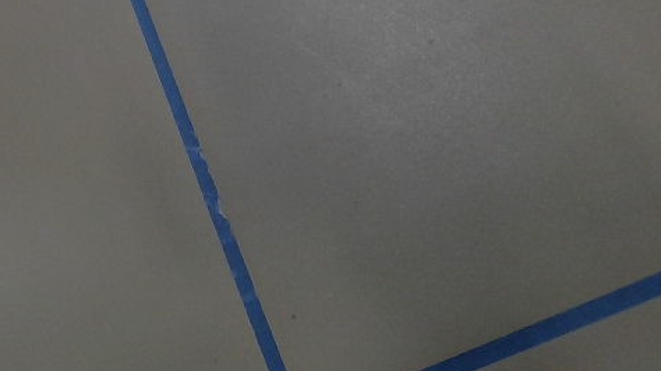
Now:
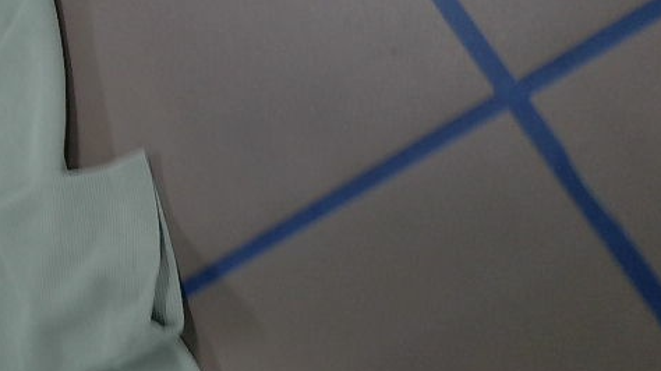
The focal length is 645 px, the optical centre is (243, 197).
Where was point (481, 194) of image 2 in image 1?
out of view
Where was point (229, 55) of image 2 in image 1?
[87, 326]
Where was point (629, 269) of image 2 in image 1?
out of view
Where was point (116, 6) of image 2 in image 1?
[0, 251]
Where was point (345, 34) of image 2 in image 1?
[180, 334]
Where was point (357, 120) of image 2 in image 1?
out of view
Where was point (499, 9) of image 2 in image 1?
[301, 347]
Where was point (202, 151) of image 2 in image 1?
out of view
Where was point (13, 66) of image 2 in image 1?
out of view
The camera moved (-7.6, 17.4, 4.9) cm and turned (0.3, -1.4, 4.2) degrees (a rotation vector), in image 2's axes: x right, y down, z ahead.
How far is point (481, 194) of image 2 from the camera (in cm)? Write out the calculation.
In image 1: out of view, so can't triangulate
Depth by eye ≈ 30.0 cm
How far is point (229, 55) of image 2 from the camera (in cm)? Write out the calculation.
In image 1: (87, 326)
Lens distortion: small
Corrected for the turn = (87, 326) rotated by (-0.3, 1.4, -4.2) degrees = (113, 339)
Shift in y = 339 - 55 = 284 px
Pixels from centre = 339 - 197 = 142 px
Depth = (focal length × move down - pixels from centre × move ahead) / shift = (645 × 17.4 - 142 × 4.9) / 284 = (11223 - 695.8) / 284 = 10527.2 / 284 = 37.1 cm
